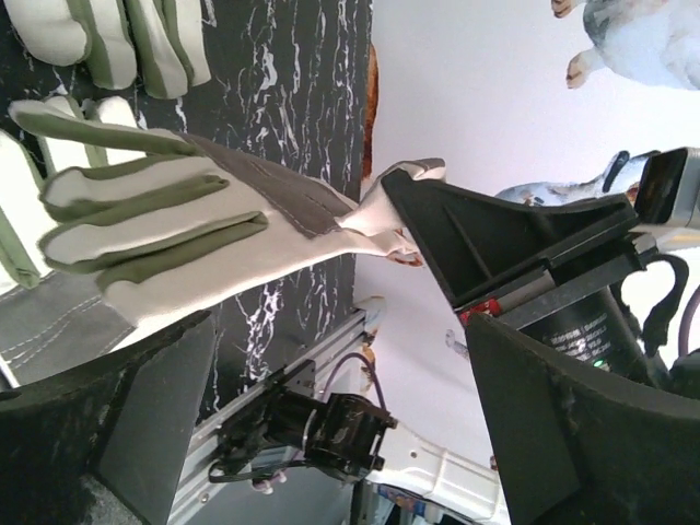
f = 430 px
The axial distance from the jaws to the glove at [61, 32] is 16.9 centimeters.
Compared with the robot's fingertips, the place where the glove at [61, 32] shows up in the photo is higher.
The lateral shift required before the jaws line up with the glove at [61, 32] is 15.7 centimeters left.
